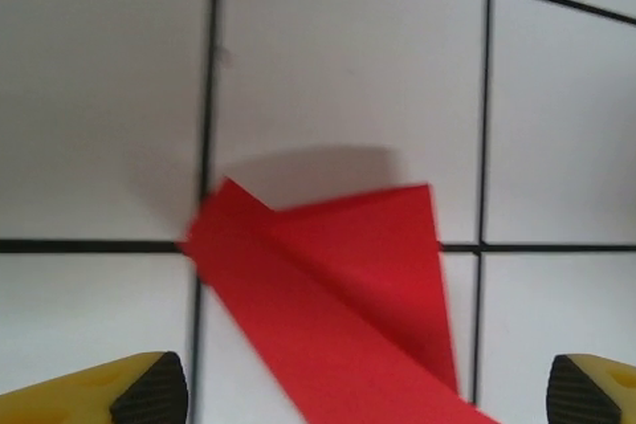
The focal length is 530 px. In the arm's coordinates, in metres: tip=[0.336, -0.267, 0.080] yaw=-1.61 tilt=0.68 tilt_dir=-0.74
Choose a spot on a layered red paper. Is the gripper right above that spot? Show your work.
Layered red paper: at (330, 285)
Where the gripper would land: (261, 310)
Error right in the picture ~ 0.023 m
Error up in the picture ~ 0.006 m
Picture right, in the arm's axes = (cos(yaw), sin(yaw)) = (cos(-1.61), sin(-1.61)) = (-0.039, -0.999)
Picture up, in the arm's axes = (-sin(yaw), cos(yaw)) = (0.999, -0.039)
Move = error right * picture right + error up * picture up = 0.023 * (-0.039, -0.999) + 0.006 * (0.999, -0.039) = (0.005, -0.023) m
Goal = tip + move = (0.336, -0.267) + (0.005, -0.023) = (0.341, -0.290) m
Distance to move = sqrt(0.005**2 + (-0.023)**2) = 0.024 m
Lined up (within 0.02 m)? 0.024 >= 0.02, so no
